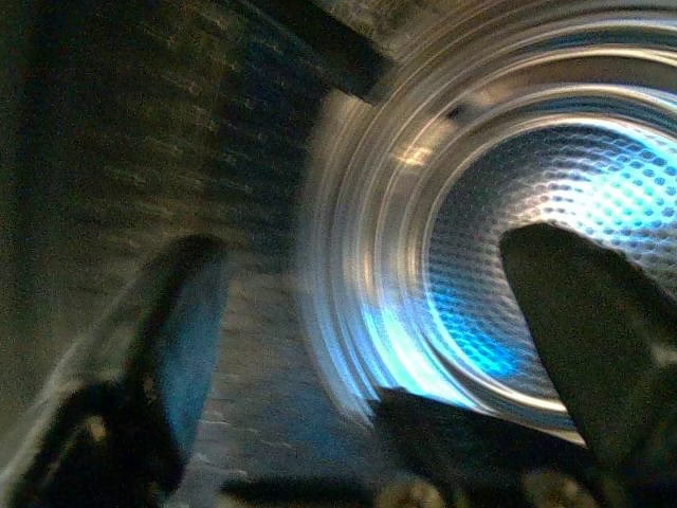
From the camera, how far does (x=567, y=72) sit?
0.420 metres

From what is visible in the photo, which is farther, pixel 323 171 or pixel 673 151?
pixel 323 171

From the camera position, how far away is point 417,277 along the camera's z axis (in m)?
0.541

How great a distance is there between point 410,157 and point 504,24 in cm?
16.2

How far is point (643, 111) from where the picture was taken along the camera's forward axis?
0.396 m

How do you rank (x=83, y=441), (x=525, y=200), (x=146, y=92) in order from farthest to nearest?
(x=525, y=200)
(x=146, y=92)
(x=83, y=441)

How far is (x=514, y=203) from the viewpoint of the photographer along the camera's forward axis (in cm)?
47.8

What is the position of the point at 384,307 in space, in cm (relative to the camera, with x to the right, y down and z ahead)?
(5.8, 7.5, 54.6)

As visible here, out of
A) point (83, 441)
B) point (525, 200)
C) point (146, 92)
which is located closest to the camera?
point (83, 441)

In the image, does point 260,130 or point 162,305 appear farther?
point 260,130

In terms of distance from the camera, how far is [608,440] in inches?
2.70

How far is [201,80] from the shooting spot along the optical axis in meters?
0.386

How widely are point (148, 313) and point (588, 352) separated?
72 mm

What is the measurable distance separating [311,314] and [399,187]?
0.634 ft

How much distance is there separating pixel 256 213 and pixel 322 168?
0.309 ft

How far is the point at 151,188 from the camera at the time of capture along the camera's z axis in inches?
15.24

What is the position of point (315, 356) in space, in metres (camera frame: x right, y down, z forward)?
(-0.029, 0.135, 0.538)

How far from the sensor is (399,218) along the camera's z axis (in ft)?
1.751

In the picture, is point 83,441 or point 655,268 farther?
point 655,268

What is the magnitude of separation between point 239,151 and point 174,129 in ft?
0.245

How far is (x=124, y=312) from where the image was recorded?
0.210 ft

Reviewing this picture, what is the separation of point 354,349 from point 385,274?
10.3 cm

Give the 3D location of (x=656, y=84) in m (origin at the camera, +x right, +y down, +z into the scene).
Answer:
(0.286, -0.148, 0.385)
